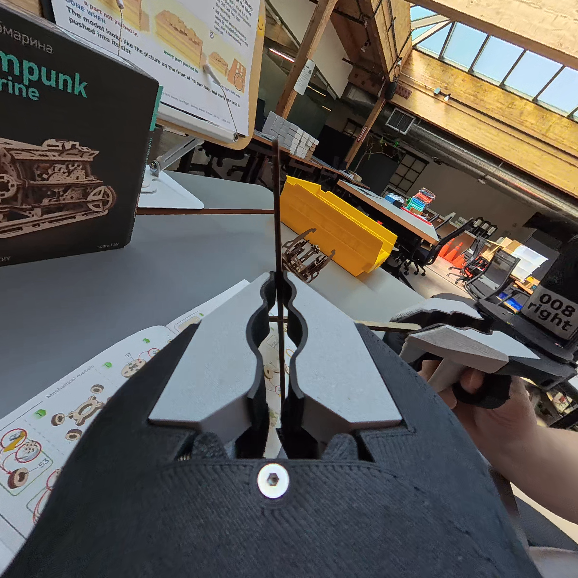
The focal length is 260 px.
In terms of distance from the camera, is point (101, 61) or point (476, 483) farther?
point (101, 61)

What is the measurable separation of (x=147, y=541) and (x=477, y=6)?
16.594ft

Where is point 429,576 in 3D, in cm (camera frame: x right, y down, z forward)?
(2.1, 4.3, 3.9)

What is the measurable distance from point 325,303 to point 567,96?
25.157ft

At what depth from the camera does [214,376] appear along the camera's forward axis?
0.244ft

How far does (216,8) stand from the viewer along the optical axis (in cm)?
35.7

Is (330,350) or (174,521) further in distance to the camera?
(330,350)

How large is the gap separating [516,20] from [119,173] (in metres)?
4.867

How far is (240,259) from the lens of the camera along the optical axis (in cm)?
41.8

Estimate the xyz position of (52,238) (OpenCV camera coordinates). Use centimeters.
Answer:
(-21.1, -4.4, 22.9)

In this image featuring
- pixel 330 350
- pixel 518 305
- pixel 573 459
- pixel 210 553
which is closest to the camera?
pixel 210 553

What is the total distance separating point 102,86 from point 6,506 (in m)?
0.260

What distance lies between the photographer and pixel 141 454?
0.056 m

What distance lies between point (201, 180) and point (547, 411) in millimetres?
3377

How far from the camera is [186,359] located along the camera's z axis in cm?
8.0

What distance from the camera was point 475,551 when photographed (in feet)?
0.135

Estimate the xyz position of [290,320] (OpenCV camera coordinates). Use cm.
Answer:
(0.0, 1.3, 10.4)

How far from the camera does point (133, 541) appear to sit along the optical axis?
41mm

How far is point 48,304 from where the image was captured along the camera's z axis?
0.670ft

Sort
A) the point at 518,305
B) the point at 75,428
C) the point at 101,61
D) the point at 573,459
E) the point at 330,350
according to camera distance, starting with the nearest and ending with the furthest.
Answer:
the point at 330,350, the point at 75,428, the point at 101,61, the point at 573,459, the point at 518,305

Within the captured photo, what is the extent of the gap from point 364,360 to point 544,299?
242mm

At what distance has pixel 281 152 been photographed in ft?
10.181

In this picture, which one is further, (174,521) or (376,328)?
(376,328)
